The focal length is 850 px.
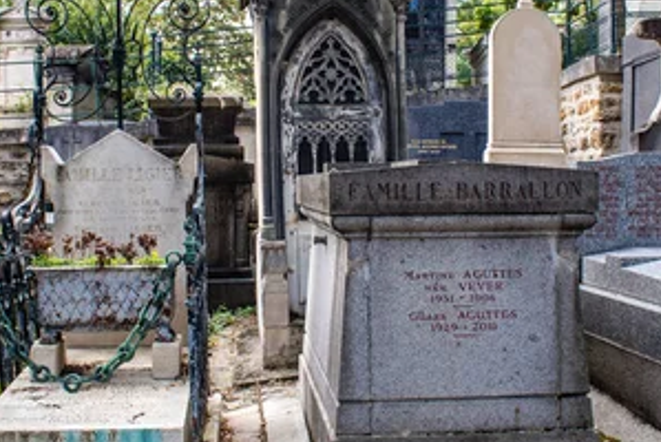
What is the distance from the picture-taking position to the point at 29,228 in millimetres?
5833

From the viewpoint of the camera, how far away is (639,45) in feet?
38.0

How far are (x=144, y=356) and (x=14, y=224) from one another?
47.6 inches

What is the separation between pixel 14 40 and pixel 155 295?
1862 cm

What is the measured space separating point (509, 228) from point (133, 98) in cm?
1718

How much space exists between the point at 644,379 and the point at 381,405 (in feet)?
5.26

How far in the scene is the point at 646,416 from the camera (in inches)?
178

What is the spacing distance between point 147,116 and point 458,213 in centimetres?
1560

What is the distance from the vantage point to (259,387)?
252 inches

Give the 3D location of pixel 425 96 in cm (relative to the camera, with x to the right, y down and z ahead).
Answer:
(174, -230, 1547)

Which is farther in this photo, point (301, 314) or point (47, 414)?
point (301, 314)

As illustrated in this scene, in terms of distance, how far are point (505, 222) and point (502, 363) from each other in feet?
2.07

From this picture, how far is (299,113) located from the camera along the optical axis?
7.74 meters

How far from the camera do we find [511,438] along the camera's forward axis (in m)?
3.80

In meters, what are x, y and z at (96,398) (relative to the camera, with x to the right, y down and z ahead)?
(-1.14, 0.86, 4.23)

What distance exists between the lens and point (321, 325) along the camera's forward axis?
14.8 ft

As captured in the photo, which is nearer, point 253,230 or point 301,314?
point 301,314

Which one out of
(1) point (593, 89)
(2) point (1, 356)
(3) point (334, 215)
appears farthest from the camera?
(1) point (593, 89)

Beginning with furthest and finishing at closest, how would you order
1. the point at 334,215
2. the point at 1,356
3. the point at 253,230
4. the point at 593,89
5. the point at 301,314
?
the point at 593,89 > the point at 253,230 > the point at 301,314 > the point at 1,356 > the point at 334,215

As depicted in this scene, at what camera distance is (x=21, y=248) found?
17.4ft

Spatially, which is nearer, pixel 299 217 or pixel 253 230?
pixel 299 217

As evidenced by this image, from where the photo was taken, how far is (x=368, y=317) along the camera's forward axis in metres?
3.81

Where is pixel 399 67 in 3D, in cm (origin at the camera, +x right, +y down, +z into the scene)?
(63, -141, 771)
